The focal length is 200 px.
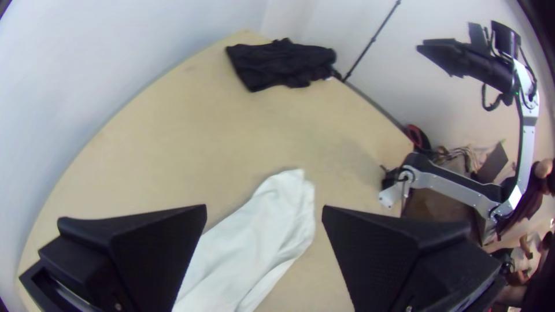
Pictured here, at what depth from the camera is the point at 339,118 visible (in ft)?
1.719

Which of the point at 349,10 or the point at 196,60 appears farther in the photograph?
the point at 349,10

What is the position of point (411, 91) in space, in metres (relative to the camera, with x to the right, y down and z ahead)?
(1.289, -0.594, 1.305)

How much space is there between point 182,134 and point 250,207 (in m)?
0.209

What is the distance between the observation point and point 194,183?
1.197 ft

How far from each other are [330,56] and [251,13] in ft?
1.473

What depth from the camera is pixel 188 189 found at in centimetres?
35.7

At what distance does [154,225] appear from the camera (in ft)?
0.200

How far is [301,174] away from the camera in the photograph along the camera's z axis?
0.416 m

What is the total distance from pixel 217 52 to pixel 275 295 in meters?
0.645

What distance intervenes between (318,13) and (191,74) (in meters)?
1.582

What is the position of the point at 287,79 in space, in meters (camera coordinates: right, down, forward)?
(0.065, -0.223, 0.518)

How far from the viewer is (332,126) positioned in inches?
19.83

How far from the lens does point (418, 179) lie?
1.122 ft

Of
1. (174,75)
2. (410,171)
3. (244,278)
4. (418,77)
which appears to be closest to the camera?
(244,278)

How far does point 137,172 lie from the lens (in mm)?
345
